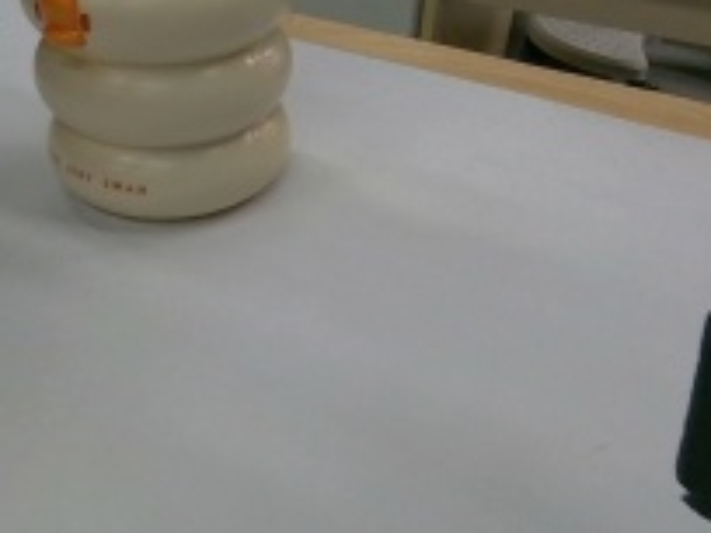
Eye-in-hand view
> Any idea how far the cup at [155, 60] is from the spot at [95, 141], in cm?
4.3 cm
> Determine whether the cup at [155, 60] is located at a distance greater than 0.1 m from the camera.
yep
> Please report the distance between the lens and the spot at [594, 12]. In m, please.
1.414 m
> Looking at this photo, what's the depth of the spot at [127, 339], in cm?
24.4 cm
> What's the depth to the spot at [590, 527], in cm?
20.2 cm
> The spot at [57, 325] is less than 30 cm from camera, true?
yep
